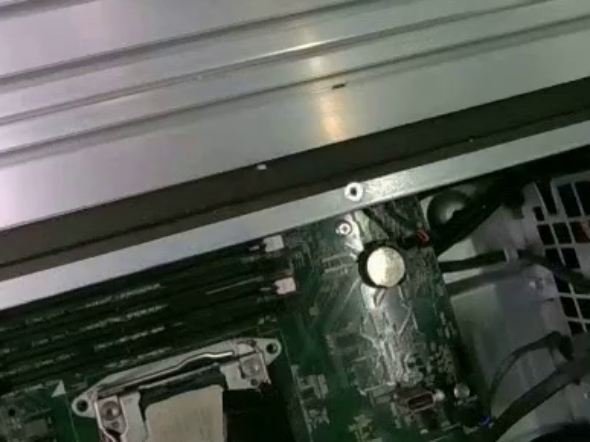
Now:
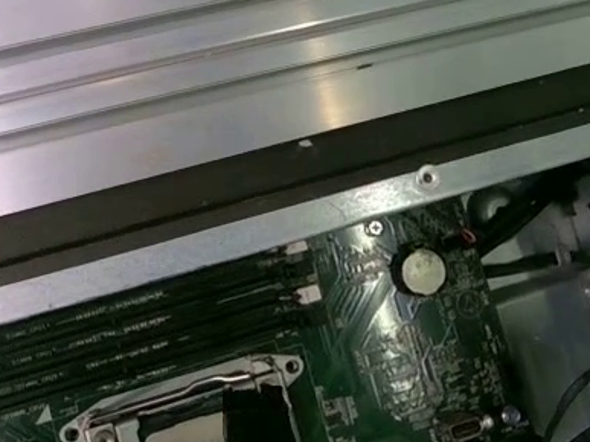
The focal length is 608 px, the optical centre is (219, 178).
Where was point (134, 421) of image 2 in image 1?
[136, 394]
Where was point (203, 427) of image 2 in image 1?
[196, 399]
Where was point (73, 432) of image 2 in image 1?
[84, 403]
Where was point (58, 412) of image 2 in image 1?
[71, 386]
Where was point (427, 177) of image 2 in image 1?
[353, 191]
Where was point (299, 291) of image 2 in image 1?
[277, 283]
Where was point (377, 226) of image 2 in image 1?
[345, 227]
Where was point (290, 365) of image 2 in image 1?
[270, 347]
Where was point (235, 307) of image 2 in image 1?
[222, 297]
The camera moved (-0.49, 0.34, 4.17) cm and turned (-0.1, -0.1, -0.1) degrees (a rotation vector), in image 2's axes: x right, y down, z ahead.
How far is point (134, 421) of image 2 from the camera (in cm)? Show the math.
Match in image 1: (136, 394)
Lens distortion: small
Without the rotation = (136, 394) rotated by (0.1, 0.1, 0.1) degrees = (137, 393)
Shift in y = 393 − 421 = -28 px
Pixels from centre = 393 − 178 = 215 px
Depth = (focal length × move down − pixels from centre × move ahead) / shift = (608 × 0.34 − 215 × 4.17) / (-28) = (206.72 − 896.55) / (-28) = -689.83 / (-28) = 24.6 cm
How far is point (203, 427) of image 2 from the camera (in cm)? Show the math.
Match in image 1: (196, 399)
Lens distortion: small
Without the rotation = (196, 399) rotated by (0.1, 0.1, 0.1) degrees = (197, 398)
Shift in y = 398 − 427 = -29 px
Pixels from centre = 398 − 178 = 220 px
Depth = (focal length × move down − pixels from centre × move ahead) / shift = (608 × 0.34 − 220 × 4.17) / (-29) = (206.72 − 917.4) / (-29) = -710.68 / (-29) = 24.5 cm
